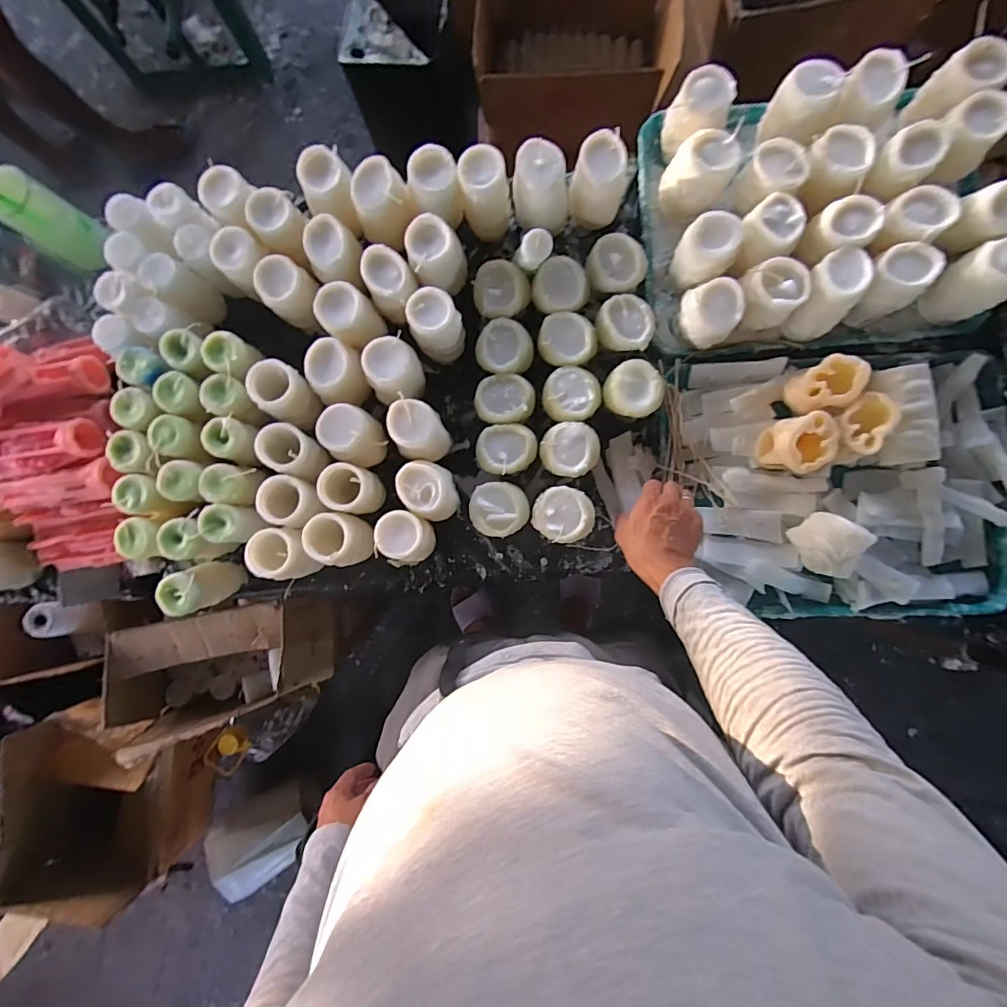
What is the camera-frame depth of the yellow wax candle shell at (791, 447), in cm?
59.4
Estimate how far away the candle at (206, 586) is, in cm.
63.9
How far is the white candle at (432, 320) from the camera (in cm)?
63.3
